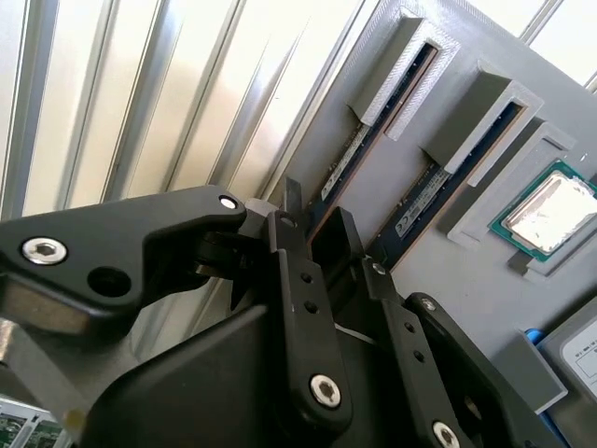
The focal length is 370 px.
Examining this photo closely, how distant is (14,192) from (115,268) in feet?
0.443

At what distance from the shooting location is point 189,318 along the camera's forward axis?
199 millimetres

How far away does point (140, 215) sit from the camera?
8.4 centimetres

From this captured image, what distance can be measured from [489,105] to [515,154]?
30mm

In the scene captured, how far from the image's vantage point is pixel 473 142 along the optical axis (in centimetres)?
12.7

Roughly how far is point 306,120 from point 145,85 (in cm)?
6.4

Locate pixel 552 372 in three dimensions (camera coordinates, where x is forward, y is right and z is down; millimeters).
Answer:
(182, 127, 75)

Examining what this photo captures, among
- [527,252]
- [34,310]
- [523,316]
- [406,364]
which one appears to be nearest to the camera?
[34,310]

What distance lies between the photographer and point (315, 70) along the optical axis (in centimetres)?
13.9

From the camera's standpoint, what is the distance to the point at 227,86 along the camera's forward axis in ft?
0.465

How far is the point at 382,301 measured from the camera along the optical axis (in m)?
0.101

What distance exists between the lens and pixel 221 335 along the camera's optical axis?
72 mm

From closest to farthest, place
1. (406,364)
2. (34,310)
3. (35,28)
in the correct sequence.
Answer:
(34,310), (406,364), (35,28)

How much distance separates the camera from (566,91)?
0.142m

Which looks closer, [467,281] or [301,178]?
[301,178]

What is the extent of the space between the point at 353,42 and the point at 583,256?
141 millimetres

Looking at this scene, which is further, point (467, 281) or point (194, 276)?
point (467, 281)

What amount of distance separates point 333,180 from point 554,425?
0.169 m

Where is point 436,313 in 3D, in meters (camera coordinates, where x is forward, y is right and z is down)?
(0.113, 0.043, 0.028)

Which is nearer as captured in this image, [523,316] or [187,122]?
[187,122]

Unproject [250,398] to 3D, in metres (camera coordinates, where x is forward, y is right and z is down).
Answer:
(0.063, -0.008, 0.030)

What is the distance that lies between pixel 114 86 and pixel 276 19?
67mm

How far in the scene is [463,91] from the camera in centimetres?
14.0
